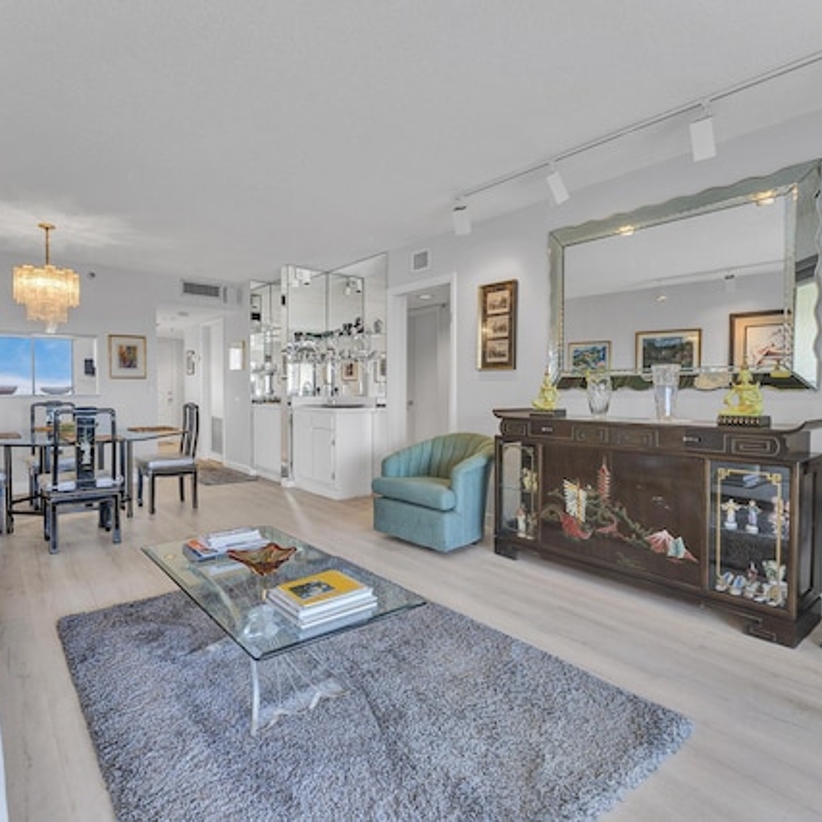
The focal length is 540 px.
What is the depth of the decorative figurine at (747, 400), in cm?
268.8
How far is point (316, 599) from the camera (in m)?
1.895
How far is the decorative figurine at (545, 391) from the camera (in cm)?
365.8
